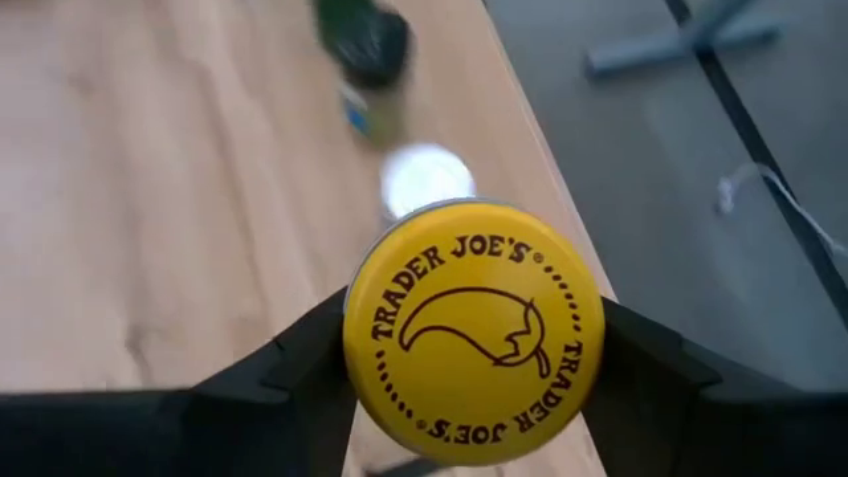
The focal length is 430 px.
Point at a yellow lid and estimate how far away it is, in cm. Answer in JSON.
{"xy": [475, 316], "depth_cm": 7.6}
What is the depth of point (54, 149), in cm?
46.7
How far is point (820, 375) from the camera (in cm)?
119.4
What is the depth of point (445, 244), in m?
0.076
